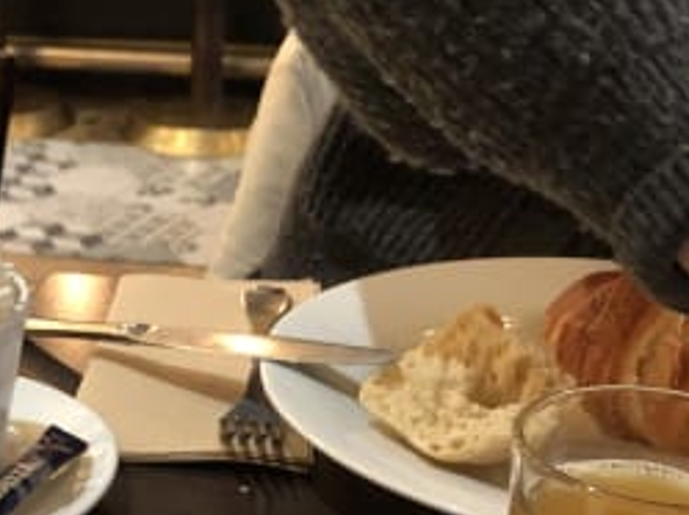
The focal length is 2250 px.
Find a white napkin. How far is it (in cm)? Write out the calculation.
Position in the image: (172, 377)
Edge pixels: (136, 458), (211, 278)
Size in the image = √((211 − 136)² + (458 − 278)²) = 195 px
Physical size ≈ 7.5 cm
Distance = focal length × physical size ÷ size in the image = 2250 × 7.5 ÷ 195 = 86.5 cm
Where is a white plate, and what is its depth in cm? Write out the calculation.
Position in the image: (402, 330)
Edge pixels: (336, 461), (502, 258)
Size in the image = √((502 − 336)² + (461 − 258)²) = 262 px
Physical size ≈ 10.3 cm
Distance = focal length × physical size ÷ size in the image = 2250 × 10.3 ÷ 262 = 88.5 cm
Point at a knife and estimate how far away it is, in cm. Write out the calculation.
Position in the image: (211, 341)
Edge pixels: (26, 325), (394, 358)
Size in the image = √((394 − 26)² + (358 − 325)²) = 369 px
Physical size ≈ 13.9 cm
Distance = focal length × physical size ÷ size in the image = 2250 × 13.9 ÷ 369 = 84.8 cm
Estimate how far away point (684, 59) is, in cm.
75.1
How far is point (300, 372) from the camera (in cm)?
83.8
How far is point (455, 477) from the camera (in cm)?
77.1
